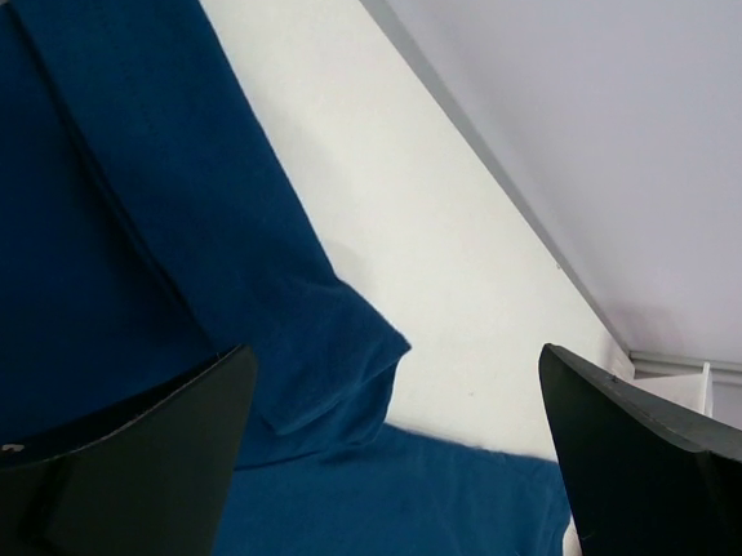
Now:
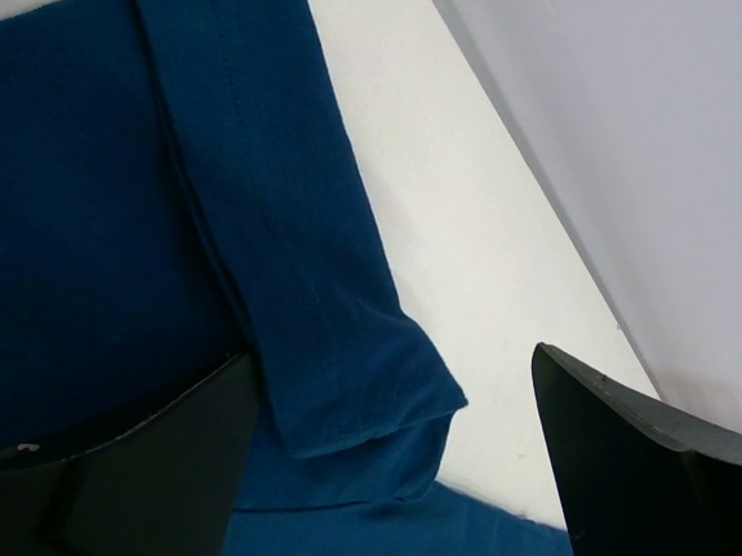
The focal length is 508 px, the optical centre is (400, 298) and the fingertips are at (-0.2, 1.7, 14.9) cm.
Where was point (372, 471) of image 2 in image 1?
[325, 423]
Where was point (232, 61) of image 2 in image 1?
[132, 70]
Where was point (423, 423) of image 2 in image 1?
[377, 374]
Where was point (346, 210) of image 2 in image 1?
[268, 194]
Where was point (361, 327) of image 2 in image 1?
[294, 299]
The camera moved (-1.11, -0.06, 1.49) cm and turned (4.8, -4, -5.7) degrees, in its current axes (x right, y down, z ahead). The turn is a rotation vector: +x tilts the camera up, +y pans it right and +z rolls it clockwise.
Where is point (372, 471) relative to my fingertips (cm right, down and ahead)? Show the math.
Same point in image 1: (325, 423)
Lens distortion: small
Without the rotation = (325, 423) rotated by (-4.8, 4, 5.7) degrees = (345, 461)
Parallax in x = 345 - 372 = -27 px
Pixels from centre = 345 - 400 = -55 px
Depth = (focal length * move right - pixels from centre * move ahead) / parallax = (508 * (-1.11) - (-55) * 1.49) / (-27) = (-563.88 - (-81.95)) / (-27) = -481.93 / (-27) = 17.8 cm
Right of the camera = (x - centre x) * depth / focal length = (372 - 400) * 17.8 / 508 = -1.0 cm
Down from the camera = (y - centre y) * depth / focal length = (471 - 298) * 17.8 / 508 = 6.1 cm
Offset = (right, down, depth) - fingertips = (-1.0, 6.1, 17.8) - (-0.2, 1.7, 14.9) = (-0.8, 4.4, 2.9) cm
Is that point where the fingertips would close? no
